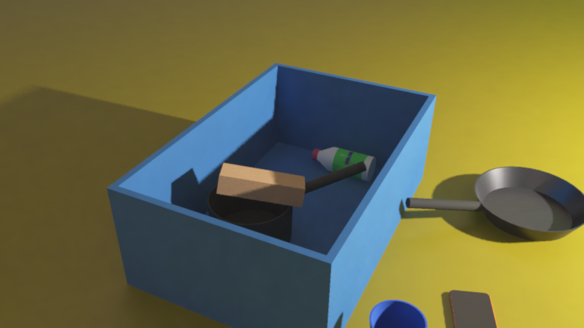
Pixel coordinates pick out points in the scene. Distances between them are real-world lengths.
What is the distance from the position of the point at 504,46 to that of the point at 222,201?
1.428 metres

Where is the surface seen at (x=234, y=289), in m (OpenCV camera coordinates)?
(-0.093, 0.202, 0.882)

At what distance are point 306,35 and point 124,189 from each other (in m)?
1.416

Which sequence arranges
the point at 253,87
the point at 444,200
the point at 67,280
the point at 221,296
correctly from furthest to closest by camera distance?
1. the point at 253,87
2. the point at 444,200
3. the point at 67,280
4. the point at 221,296

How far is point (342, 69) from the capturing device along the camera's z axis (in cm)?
188.0

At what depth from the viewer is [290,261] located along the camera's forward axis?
790 mm

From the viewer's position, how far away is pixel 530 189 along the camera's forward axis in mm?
1282

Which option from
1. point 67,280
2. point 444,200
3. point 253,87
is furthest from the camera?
point 253,87

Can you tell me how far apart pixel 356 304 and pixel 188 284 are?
30.0cm

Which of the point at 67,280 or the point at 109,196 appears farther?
the point at 67,280

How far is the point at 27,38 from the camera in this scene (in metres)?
2.101

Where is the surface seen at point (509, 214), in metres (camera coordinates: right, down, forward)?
(0.477, 0.111, 1.203)

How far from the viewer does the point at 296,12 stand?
240.2cm

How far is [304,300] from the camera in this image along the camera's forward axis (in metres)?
0.819

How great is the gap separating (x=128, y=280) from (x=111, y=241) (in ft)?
0.460

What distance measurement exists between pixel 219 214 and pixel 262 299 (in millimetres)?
332

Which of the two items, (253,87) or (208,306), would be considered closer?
(208,306)

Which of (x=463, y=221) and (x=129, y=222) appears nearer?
(x=129, y=222)

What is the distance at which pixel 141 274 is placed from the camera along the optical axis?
984 mm

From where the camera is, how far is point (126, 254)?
97.1 centimetres

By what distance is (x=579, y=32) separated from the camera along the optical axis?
2.216 metres

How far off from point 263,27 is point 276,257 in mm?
1603

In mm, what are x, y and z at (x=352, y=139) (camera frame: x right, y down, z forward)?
(150, -60, 1349)
